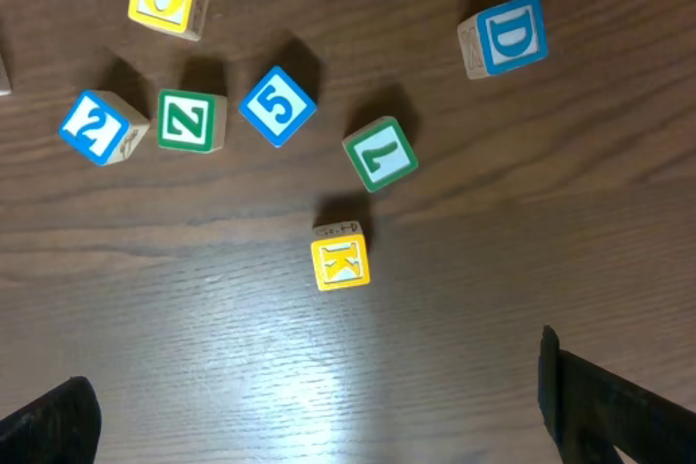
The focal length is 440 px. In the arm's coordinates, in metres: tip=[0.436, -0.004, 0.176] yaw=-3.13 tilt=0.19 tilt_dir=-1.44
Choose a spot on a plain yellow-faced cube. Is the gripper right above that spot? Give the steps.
Plain yellow-faced cube: at (340, 256)
Where the gripper would land: (312, 235)
Error right in the picture ~ 0.016 m
Error up in the picture ~ -0.010 m
Picture right, in the arm's axes = (cos(yaw), sin(yaw)) = (cos(-3.13), sin(-3.13)) = (-1.000, -0.012)
Picture up, in the arm's axes = (-sin(yaw), cos(yaw)) = (0.012, -1.000)
Move = error right * picture right + error up * picture up = 0.016 * (-1.000, -0.012) + (-0.010) * (0.012, -1.000) = (-0.016, 0.010) m
Goal = tip + move = (0.436, -0.004) + (-0.016, 0.010) = (0.420, 0.006) m
Distance to move = sqrt((-0.016)**2 + 0.010**2) = 0.019 m
Lined up (within 0.02 m)? 0.019 < 0.02, so yes
